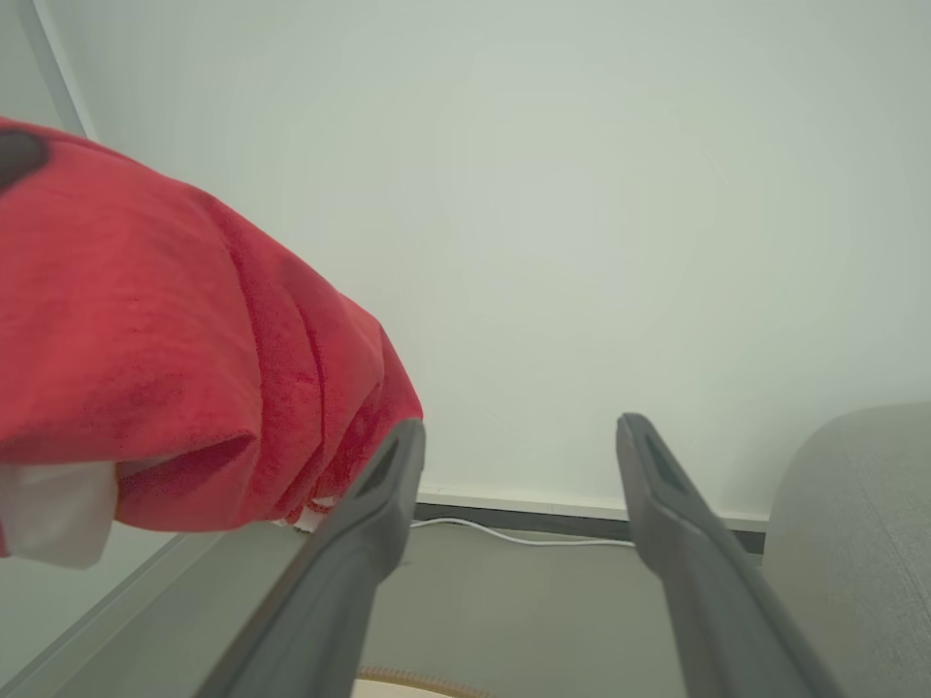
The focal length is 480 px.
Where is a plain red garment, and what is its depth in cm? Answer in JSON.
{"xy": [137, 337], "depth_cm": 11.8}
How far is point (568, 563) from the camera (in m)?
0.77
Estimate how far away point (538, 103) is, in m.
0.53
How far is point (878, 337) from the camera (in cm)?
55.2
